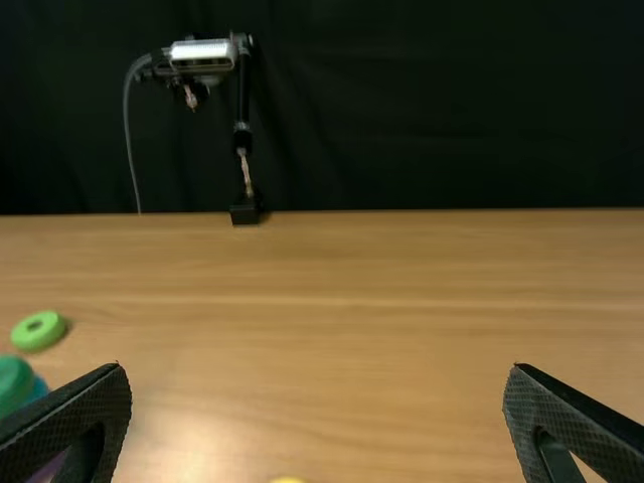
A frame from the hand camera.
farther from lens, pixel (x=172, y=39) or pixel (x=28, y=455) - Pixel (x=172, y=39).
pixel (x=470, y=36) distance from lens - 59.3 centimeters.
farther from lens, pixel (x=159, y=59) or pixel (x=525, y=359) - Pixel (x=159, y=59).
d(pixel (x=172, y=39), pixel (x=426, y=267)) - 57.7 centimeters.
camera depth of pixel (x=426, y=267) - 51.2 centimeters.
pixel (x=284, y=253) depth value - 57.0 centimeters.
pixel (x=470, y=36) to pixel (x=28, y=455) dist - 69.6 centimeters.
